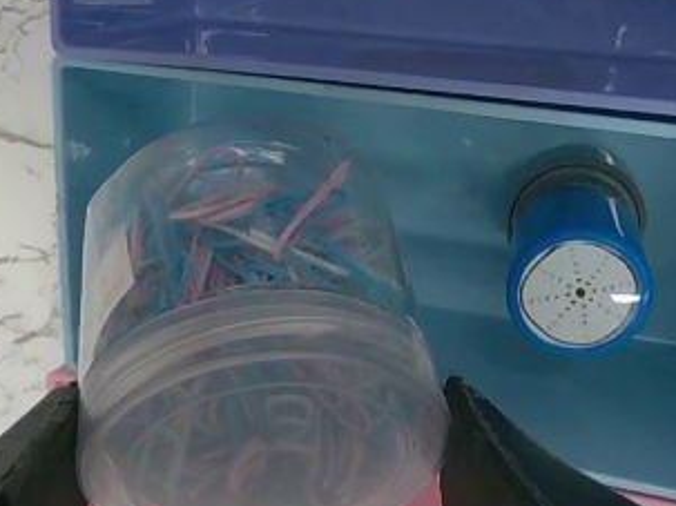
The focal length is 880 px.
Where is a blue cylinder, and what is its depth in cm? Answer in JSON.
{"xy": [578, 277], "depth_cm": 16.8}
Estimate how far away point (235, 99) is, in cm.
24.1
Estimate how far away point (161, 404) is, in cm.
12.2
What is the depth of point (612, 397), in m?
0.207
